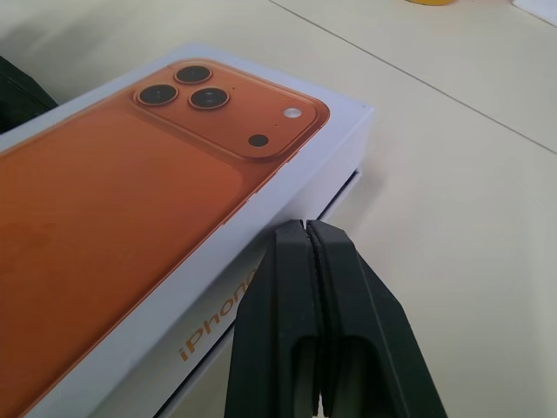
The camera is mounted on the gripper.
From the lens, point (29, 162) is about 10.3 cm away.
From the lens, point (42, 212) is about 9.1 cm away.
From the lens, point (320, 16) is about 25.2 cm away.
From the lens, point (160, 144) is about 10.9 cm away.
From the lens, point (110, 332) is about 7.1 cm away.
From the lens, point (211, 266) is about 8.1 cm away.
From the viewpoint of this photo, point (142, 132) is 11.3 cm away.
